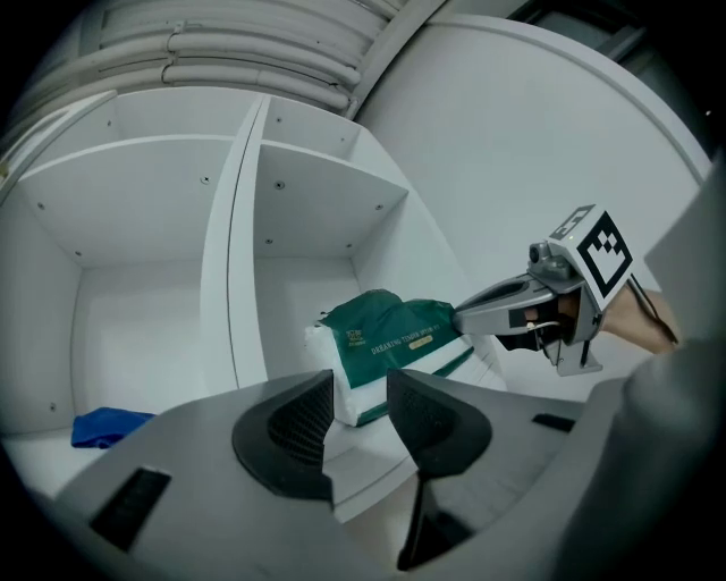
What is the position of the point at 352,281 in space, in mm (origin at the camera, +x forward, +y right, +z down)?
(441, -26, -16)

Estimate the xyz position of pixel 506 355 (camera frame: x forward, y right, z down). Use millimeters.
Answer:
(430, 460, 216)

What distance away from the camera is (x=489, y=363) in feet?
0.62

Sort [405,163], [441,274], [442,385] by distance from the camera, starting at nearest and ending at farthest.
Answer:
[442,385], [441,274], [405,163]

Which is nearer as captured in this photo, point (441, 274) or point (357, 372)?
point (357, 372)

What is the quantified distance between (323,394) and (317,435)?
0.080ft

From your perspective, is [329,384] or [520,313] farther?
[520,313]

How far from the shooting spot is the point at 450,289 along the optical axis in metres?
0.25

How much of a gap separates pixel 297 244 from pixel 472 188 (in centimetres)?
58.1

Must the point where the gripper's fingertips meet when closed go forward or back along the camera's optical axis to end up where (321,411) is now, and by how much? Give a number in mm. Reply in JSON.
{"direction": "back", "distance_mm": 29}

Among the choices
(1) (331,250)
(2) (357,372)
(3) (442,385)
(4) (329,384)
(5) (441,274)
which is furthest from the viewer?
(1) (331,250)

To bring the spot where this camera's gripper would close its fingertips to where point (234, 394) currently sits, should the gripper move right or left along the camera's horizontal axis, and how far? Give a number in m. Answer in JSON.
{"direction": "left", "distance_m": 0.059}

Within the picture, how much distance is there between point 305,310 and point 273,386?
0.29 meters

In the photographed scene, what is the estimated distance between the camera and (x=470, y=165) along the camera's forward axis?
462 millimetres

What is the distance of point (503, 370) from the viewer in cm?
43.6

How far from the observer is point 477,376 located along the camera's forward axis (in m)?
0.17

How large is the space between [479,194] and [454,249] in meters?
0.21

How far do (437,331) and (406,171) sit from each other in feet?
2.60

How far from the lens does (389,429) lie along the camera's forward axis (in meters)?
0.11

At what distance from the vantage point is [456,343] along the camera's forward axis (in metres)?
0.16

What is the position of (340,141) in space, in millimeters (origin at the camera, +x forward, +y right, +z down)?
(408, -62, -429)

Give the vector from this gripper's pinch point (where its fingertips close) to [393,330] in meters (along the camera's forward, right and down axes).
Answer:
(0.017, 0.016, -0.021)

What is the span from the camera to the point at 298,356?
30.1cm

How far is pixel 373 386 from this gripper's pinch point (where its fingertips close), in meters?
0.02

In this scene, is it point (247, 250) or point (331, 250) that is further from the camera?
point (331, 250)

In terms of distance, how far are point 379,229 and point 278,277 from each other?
24.2cm

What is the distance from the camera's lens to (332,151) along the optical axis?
0.43 meters
